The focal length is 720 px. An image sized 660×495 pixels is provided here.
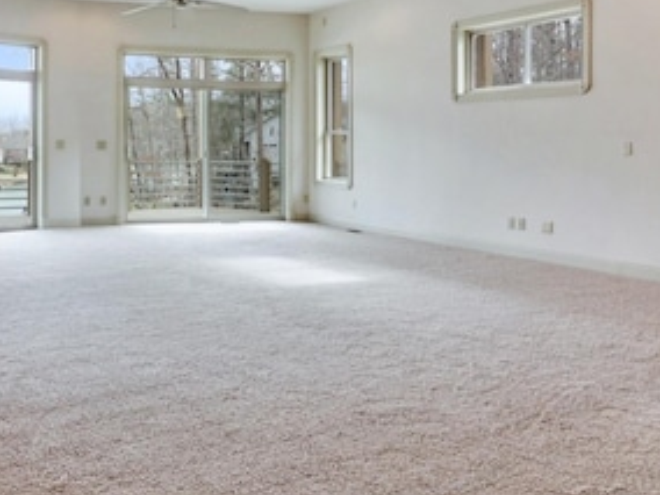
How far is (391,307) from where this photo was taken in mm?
5038

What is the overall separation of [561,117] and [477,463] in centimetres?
512

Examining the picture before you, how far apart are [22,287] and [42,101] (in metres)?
4.23

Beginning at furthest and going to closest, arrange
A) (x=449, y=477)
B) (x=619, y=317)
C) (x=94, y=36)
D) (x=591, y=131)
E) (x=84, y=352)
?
(x=94, y=36) → (x=591, y=131) → (x=619, y=317) → (x=84, y=352) → (x=449, y=477)

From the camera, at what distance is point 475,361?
3.86 meters

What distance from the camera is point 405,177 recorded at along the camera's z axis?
8922 millimetres

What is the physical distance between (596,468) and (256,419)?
1207 millimetres

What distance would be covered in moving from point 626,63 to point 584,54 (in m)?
0.42

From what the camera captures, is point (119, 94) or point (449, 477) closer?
point (449, 477)

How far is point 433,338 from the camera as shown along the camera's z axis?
430 cm

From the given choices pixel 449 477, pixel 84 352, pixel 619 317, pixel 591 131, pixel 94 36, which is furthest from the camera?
pixel 94 36

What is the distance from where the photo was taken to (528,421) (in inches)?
121

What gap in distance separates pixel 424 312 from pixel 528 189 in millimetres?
3024

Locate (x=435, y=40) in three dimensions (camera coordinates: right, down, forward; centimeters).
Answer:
(120, -240, 829)

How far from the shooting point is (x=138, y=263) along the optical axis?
6556 millimetres

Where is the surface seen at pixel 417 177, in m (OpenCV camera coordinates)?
(1.00, -0.86, 8.75)

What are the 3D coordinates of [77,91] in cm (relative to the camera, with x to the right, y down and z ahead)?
(-332, -204, 897)

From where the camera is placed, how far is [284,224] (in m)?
10.2

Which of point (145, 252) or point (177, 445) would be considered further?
point (145, 252)

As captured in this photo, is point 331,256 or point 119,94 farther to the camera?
point 119,94

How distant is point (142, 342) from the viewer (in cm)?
396

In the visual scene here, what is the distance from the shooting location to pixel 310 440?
2.77 meters

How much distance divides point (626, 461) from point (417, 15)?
6.72 metres
